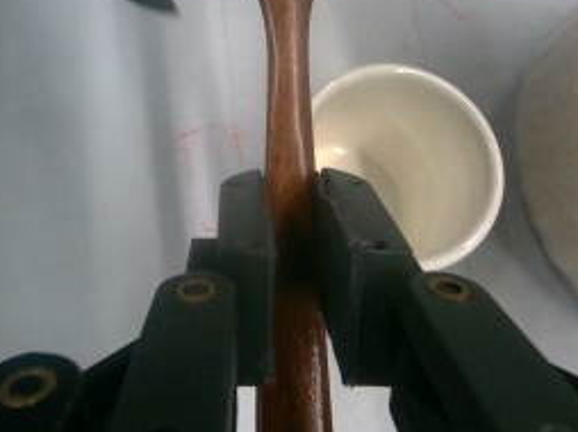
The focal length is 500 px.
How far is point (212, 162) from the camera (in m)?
0.209
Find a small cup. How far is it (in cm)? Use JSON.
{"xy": [410, 155], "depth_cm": 18.1}
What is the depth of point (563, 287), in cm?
20.5
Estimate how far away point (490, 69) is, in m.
0.232
